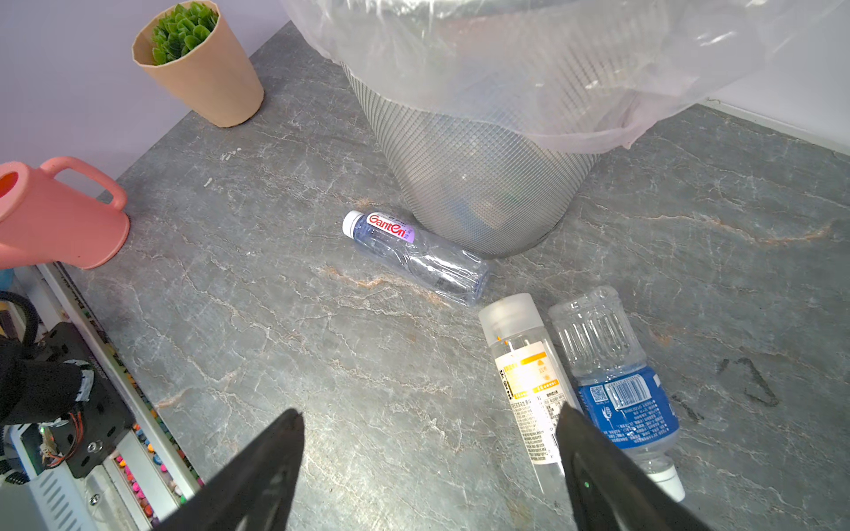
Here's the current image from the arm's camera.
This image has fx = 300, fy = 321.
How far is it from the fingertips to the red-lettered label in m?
~0.258 m.
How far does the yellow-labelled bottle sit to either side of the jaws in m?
Right: 0.085 m.
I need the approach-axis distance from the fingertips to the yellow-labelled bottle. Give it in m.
~0.126 m.
